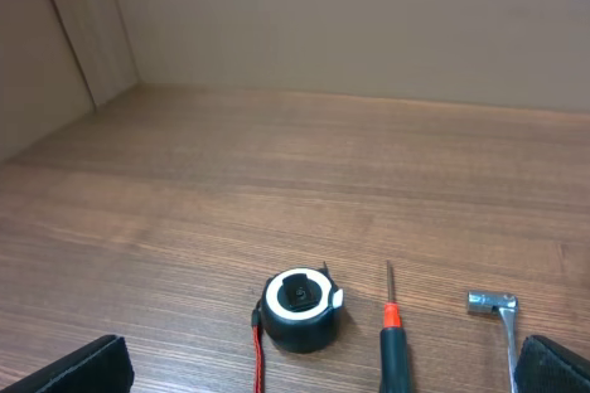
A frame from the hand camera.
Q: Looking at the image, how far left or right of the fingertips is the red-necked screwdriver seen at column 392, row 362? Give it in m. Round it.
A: right by 0.04 m
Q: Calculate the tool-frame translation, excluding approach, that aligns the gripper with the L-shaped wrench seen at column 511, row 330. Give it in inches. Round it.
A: right by 5 in, then down by 5 in
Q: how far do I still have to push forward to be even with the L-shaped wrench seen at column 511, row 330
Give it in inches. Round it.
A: 6 in
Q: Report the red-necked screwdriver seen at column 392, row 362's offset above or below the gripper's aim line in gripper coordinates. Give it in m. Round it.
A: down by 0.12 m
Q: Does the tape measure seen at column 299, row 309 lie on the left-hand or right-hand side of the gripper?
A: left
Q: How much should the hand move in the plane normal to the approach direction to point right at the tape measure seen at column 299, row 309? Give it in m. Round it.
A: left by 0.02 m, then down by 0.10 m
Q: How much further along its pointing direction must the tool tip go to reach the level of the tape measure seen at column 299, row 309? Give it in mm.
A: 139 mm
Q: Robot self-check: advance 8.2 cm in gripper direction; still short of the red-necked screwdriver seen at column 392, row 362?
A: yes
